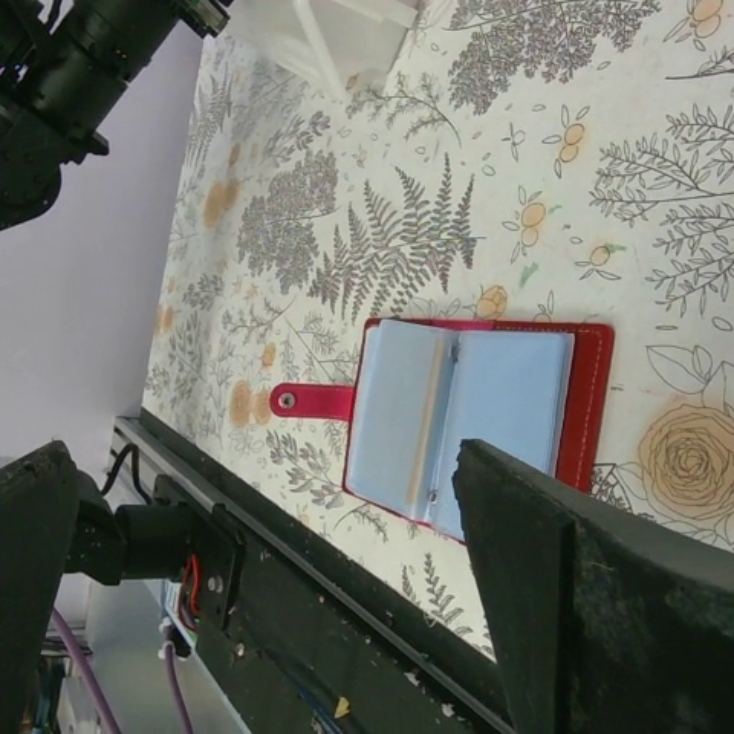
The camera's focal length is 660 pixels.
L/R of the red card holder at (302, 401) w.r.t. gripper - Right.
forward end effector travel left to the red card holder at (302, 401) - 0.16 metres.
